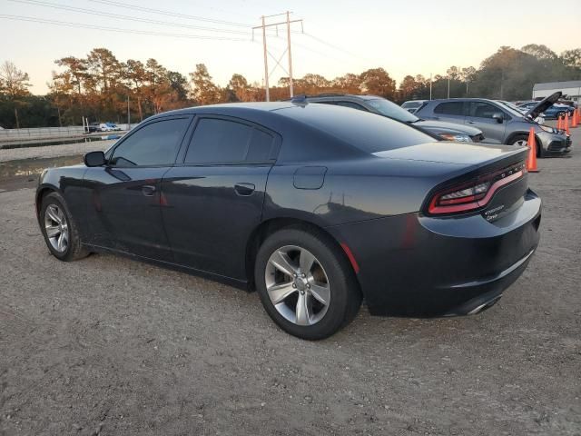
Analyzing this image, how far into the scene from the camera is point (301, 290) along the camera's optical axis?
303cm

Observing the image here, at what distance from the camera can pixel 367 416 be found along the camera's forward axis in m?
2.29

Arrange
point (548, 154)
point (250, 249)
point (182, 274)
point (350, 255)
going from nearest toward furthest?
1. point (350, 255)
2. point (250, 249)
3. point (182, 274)
4. point (548, 154)

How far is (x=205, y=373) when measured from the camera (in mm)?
2727

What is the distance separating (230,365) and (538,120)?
43.9ft

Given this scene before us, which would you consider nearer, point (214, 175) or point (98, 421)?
point (98, 421)

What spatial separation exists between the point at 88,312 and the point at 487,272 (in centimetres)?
287

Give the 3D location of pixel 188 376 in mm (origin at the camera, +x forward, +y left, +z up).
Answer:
(2697, 586, -909)

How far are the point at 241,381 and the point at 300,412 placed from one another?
44 cm

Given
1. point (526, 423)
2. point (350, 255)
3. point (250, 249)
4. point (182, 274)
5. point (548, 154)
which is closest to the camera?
point (526, 423)

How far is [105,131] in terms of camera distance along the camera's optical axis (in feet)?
214

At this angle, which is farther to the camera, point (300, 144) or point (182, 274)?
point (182, 274)

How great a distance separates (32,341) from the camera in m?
3.17

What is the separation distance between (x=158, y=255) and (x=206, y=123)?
1153 mm

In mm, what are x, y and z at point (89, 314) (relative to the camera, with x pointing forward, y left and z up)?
(3588, 1535, -738)

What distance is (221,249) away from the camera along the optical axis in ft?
11.1

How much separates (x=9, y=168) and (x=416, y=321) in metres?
16.3

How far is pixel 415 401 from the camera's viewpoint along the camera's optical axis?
239 cm

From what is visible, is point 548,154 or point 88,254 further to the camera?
point 548,154

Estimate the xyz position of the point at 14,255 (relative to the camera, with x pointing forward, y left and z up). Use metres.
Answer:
(5.25, 3.08, -0.42)

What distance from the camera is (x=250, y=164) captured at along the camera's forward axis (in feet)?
10.6

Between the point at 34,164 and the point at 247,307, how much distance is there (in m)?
16.0

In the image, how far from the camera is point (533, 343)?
288 centimetres
